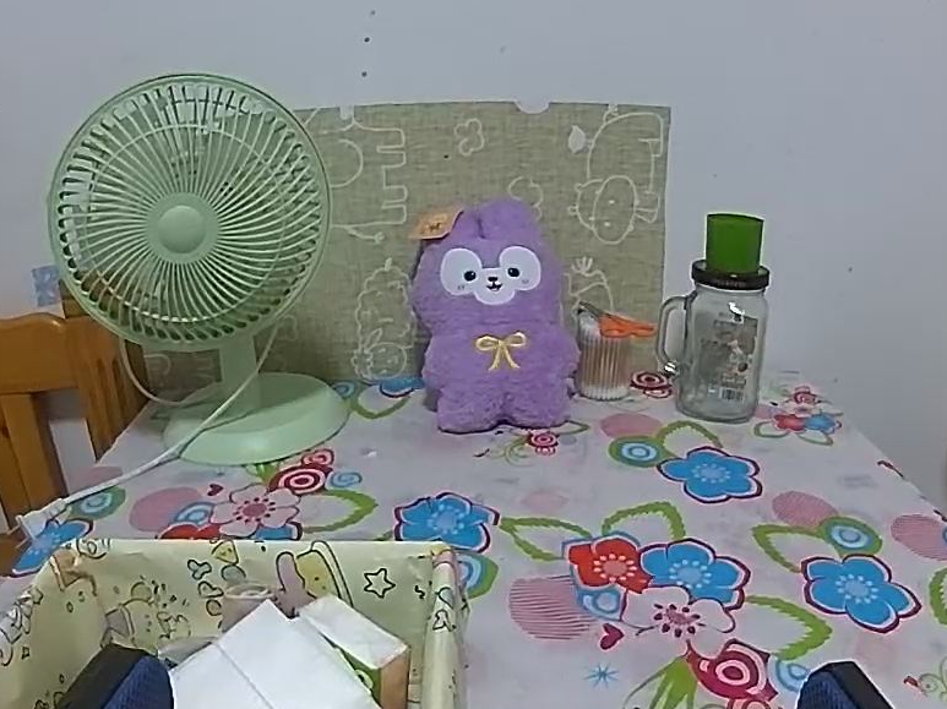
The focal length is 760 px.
If this photo were rotated a full 360 degrees, would the green fan end up to the left or right of the purple plush toy? -> left
If this photo were printed on thin paper and held up to a light, would the green fan look to the right or left of the purple plush toy when seen from the back? -> right
Calling sorted(objects, key=lambda o: o.y) on pixel coordinates with y pointing down, which is last, the purple plush toy or the green fan? -> the purple plush toy
